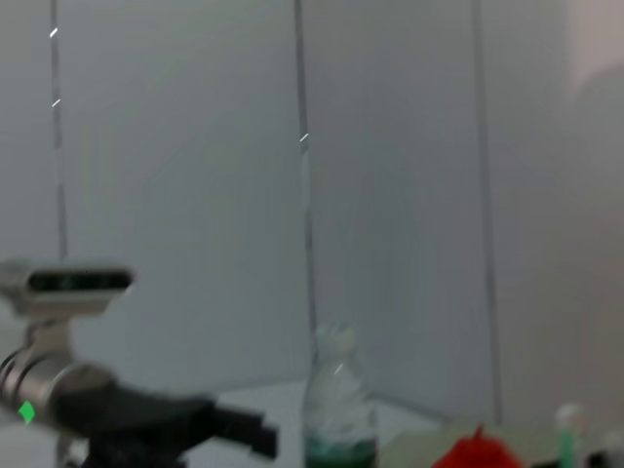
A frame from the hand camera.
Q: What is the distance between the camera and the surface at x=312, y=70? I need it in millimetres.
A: 1071 millimetres
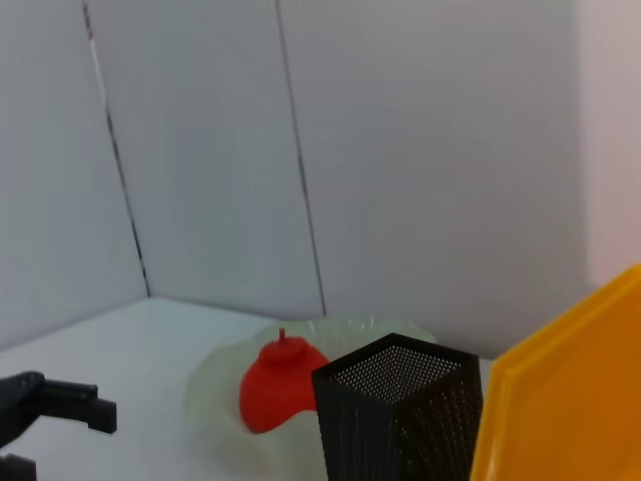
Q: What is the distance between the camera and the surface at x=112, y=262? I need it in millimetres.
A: 1001 millimetres
